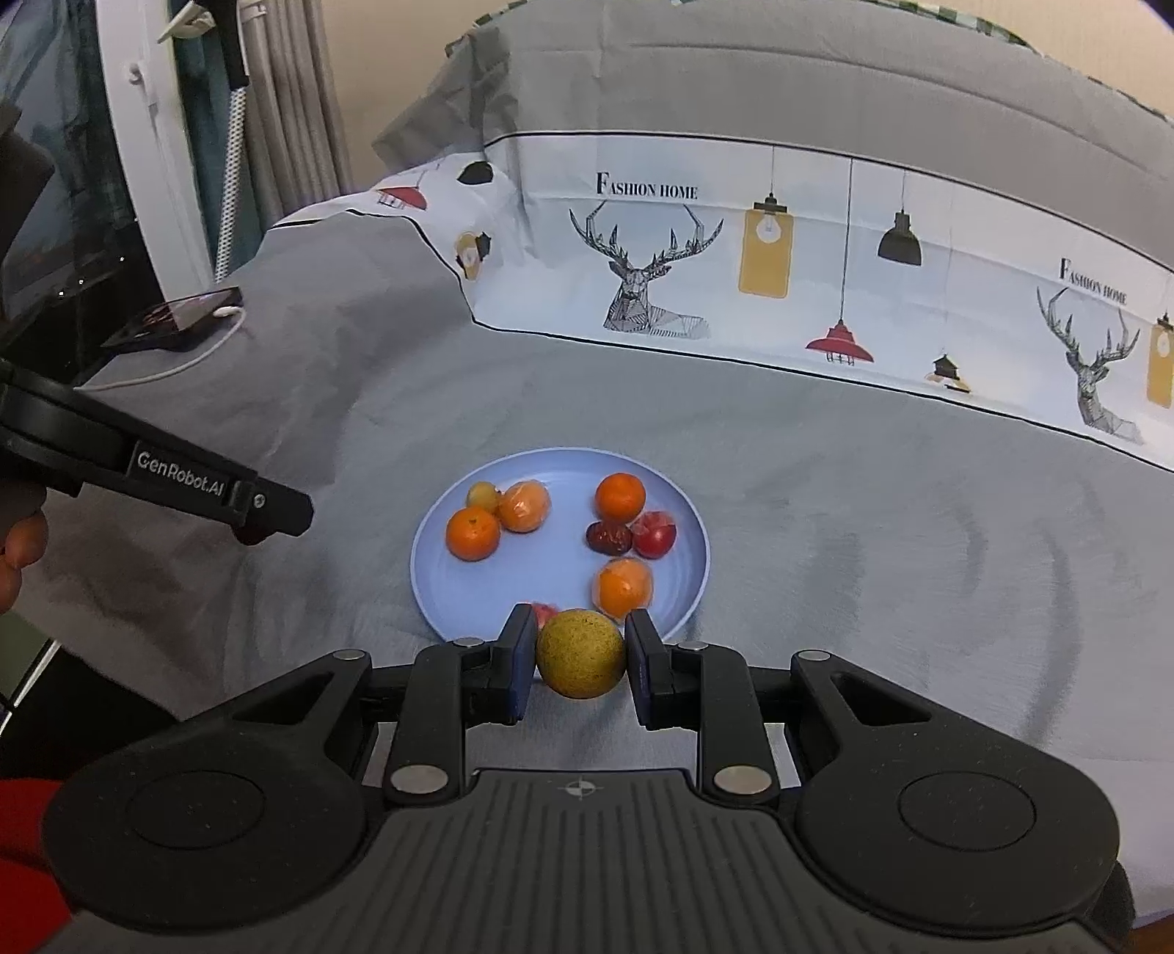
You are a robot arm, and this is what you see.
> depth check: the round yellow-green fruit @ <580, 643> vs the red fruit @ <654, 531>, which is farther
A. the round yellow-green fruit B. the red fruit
B.
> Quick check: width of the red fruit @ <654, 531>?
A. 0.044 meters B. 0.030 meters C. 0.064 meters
B.
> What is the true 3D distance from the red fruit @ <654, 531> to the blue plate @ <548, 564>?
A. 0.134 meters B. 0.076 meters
B.
